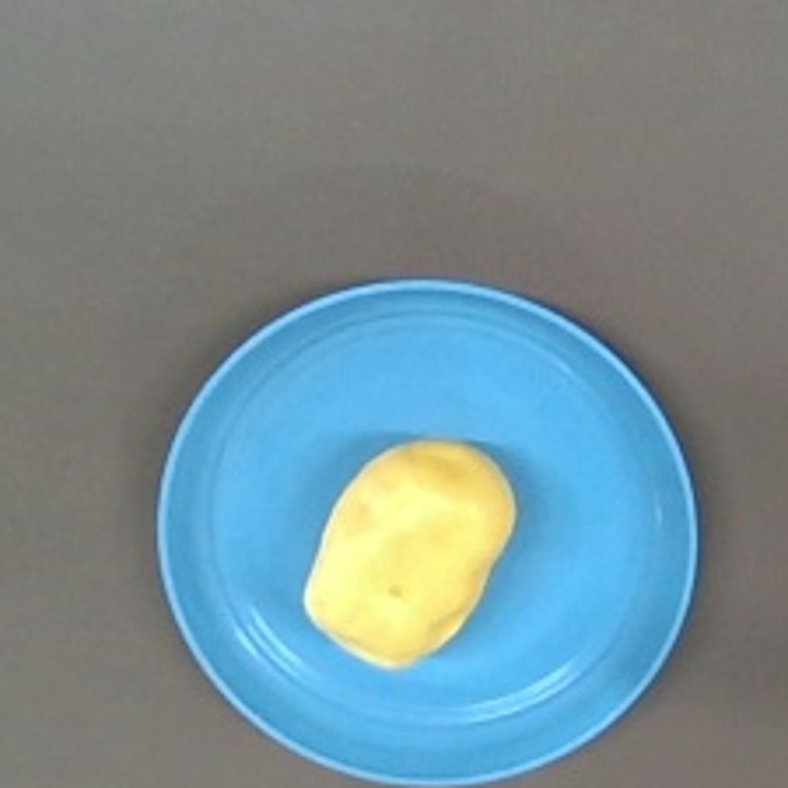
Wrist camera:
Q: If a camera's view just spans the potato, would the plate at (x=379, y=365) at that same distance fit inside it too?
A: no
Q: Would a photo of the plate at (x=379, y=365) taken from the same distance as one of the potato show it larger?
A: yes
